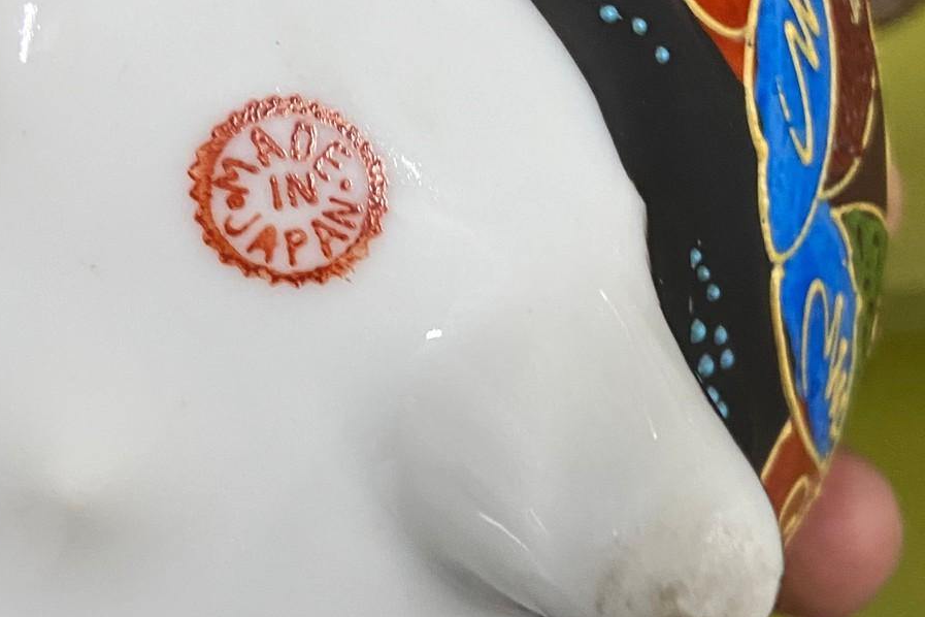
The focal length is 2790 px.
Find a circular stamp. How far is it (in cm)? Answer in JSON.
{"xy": [288, 191], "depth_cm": 21.5}
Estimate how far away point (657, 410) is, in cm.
21.3
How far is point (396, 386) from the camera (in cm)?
21.7
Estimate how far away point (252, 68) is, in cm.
21.5
